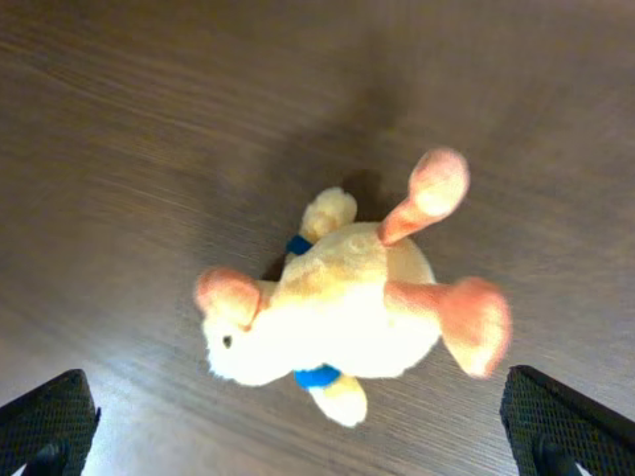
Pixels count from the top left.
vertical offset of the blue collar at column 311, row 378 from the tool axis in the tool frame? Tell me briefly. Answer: Move the gripper 75 millimetres down.
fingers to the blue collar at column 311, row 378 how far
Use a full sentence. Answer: The Euclidean distance from the gripper fingertips to the blue collar at column 311, row 378 is 110 millimetres.
